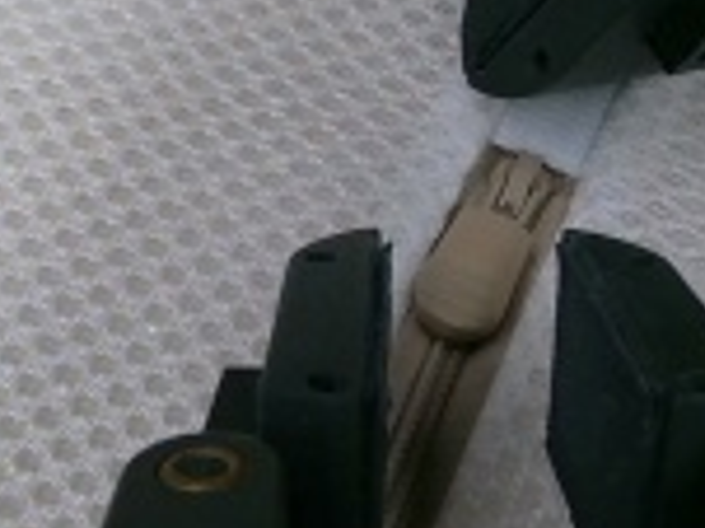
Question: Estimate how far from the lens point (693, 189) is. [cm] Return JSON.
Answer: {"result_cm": 12.7}

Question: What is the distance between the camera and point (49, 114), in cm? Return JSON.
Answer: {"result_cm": 13.1}

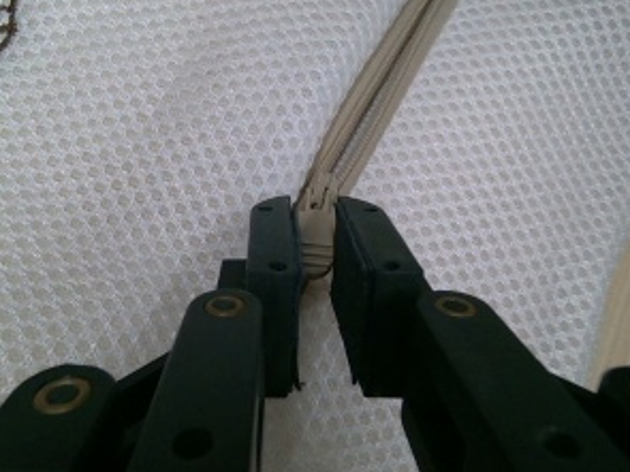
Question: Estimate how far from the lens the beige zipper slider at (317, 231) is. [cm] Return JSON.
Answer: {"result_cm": 10.4}

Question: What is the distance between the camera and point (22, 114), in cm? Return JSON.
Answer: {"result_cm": 10.9}

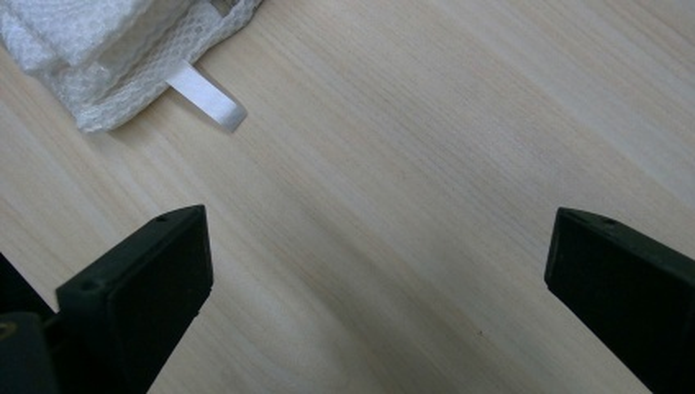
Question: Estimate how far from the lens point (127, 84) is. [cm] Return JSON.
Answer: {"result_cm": 13.4}

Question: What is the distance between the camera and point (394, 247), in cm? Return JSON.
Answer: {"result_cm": 13.2}

